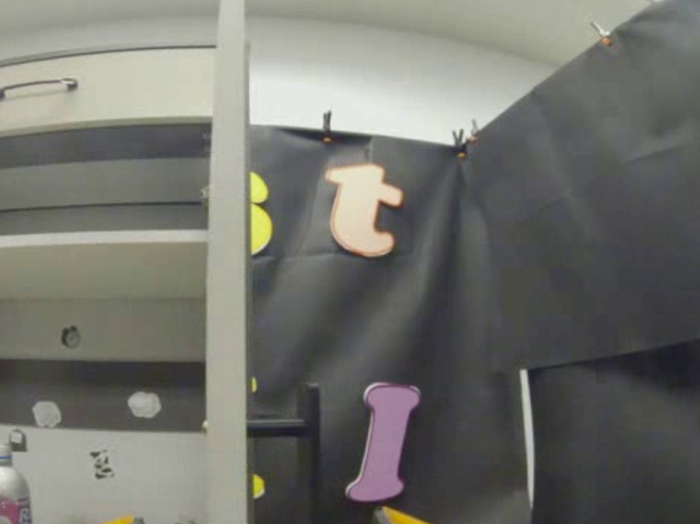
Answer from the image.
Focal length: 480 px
Question: Please tell me whether the spot at pixel (221, 206) or the spot at pixel (126, 410) is farther from the camera. Answer in a sentence.
Answer: Comparing the spot at pixel (126, 410) and the spot at pixel (221, 206), the more distant object is the spot at pixel (126, 410).

Question: Based on this photo, what's the distance between the spot at pixel (126, 410) and the spot at pixel (296, 183) (metres)? Answer in a sentence.
Answer: The vector from the spot at pixel (126, 410) to the spot at pixel (296, 183) has a length of 0.753 meters.

Question: Distance of the spot at pixel (112, 429) from camera < 0.3 meters? (yes/no)
Answer: No

